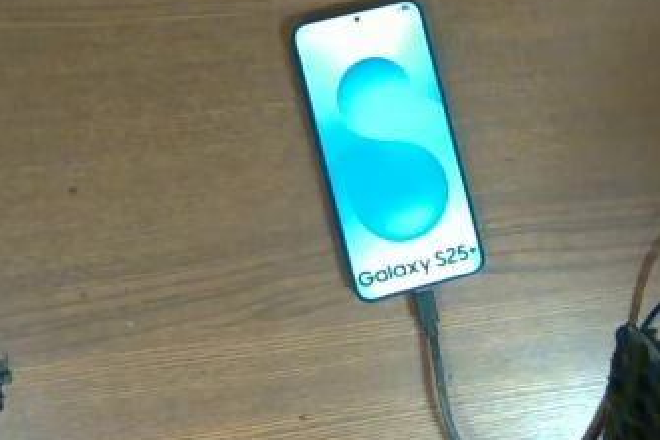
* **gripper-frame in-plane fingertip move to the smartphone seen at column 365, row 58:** right: 0.028 metres and down: 0.046 metres
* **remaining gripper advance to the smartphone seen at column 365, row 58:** 0.270 metres
